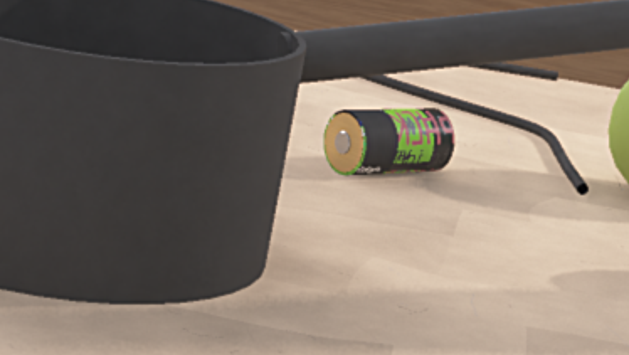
Would the battery at 389,140 be more than 500 mm from the camera in this shot?
Answer:
yes
Point 101,78 is less than 920 mm from camera, true?
Answer:
yes
Checking: how far is point 15,254 from my camera right now in mm? Just the number.
Answer:
753
Let me know how far beyond point 202,88 point 206,34 sits along the viewing direction. (in mm) Just the number.
Answer:
137
What's the camera's distance to point 375,164 in mm? Just the number.
Answer:
1004
If you stretched a string from the battery at 389,140 straight to point 375,164, how long would it be in mm? Just the number.
Answer:
14
Distance to point 305,108 exceeds distance to point 243,98 by how much in mm? Just the number.
Answer:
383
How far off is point 305,108 from point 101,78 in mm? Just the number.
Answer:
419
